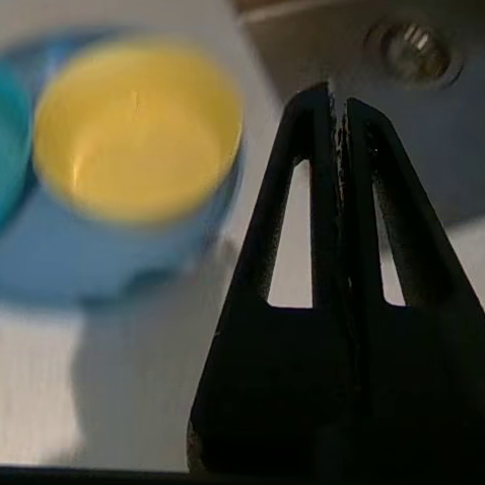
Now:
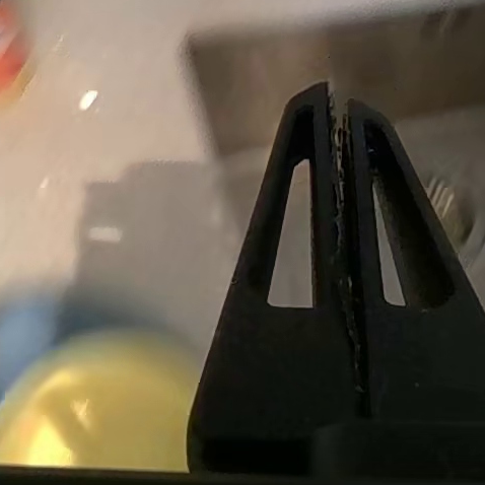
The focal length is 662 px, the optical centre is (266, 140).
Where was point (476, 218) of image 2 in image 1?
[452, 54]
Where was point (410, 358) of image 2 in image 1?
on the gripper
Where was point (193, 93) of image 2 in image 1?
out of view
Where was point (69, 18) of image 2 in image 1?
out of view
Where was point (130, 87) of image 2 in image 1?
out of view
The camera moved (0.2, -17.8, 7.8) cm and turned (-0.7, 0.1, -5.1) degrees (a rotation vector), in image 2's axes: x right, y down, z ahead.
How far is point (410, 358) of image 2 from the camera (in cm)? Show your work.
Same point in image 1: it moves with the camera, so can't triangulate
Estimated depth: about 7.6 cm
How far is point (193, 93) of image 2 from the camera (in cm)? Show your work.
Same point in image 1: out of view, so can't triangulate
Estimated depth: about 49.5 cm
